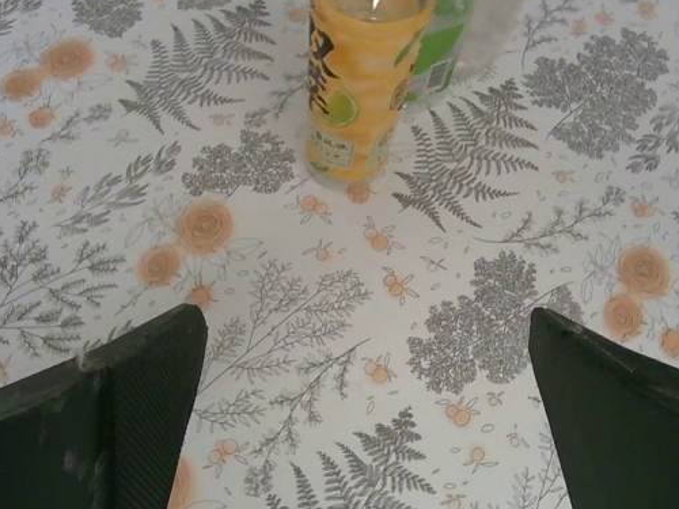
Report the depth value at the worktop at (340,264). [inches]
Answer: approximately 15.1 in
Tell me how far it is between pixel (452,463) and the amber bottle at (359,59). [inches]
Answer: approximately 9.9 in
Depth estimate for the amber bottle at (359,59), please. [inches]
Answer: approximately 10.6 in
Depth estimate for pixel (427,246), please. [inches]
Answer: approximately 15.3 in
What distance separates pixel (120,193) from the camera, in inches?
Answer: approximately 15.7 in
Which of pixel (181,403) and pixel (355,156) is the camera farther from?
Answer: pixel (355,156)
